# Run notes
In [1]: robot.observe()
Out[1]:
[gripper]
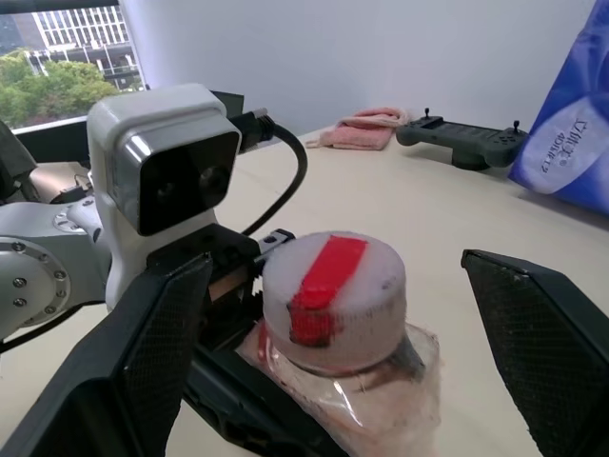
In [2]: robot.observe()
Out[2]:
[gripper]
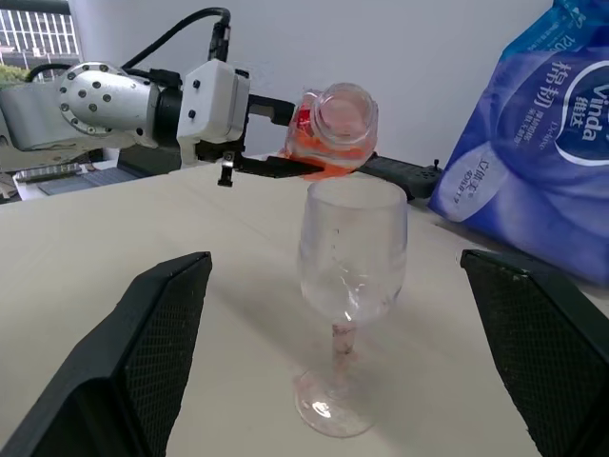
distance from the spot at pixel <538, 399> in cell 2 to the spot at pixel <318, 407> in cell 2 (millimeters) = 238
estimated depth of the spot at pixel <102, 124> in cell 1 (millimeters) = 121
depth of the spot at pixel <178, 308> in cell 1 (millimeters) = 78
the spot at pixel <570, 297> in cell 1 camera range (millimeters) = 70
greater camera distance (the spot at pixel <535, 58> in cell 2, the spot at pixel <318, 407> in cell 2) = spot at pixel <535, 58> in cell 2
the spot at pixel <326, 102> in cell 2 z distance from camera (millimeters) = 257
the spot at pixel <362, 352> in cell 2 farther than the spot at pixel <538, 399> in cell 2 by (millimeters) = 268
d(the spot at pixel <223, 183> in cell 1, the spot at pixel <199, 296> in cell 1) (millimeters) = 67
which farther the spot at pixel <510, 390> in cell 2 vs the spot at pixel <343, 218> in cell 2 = spot at pixel <343, 218> in cell 2
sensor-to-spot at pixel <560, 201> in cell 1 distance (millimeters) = 516
